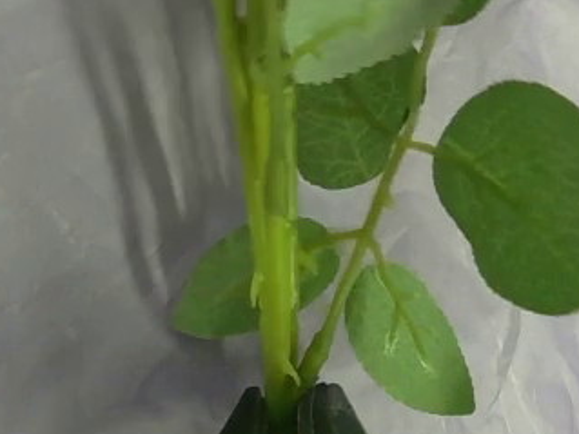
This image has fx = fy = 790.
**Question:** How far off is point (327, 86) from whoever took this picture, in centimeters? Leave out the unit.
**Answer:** 12.3

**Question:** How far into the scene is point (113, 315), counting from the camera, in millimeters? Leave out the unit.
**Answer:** 139

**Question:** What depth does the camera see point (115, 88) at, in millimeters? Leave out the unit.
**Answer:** 136

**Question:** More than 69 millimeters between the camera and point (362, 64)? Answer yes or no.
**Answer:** Yes.

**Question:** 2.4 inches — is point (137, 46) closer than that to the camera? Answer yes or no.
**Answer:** No.

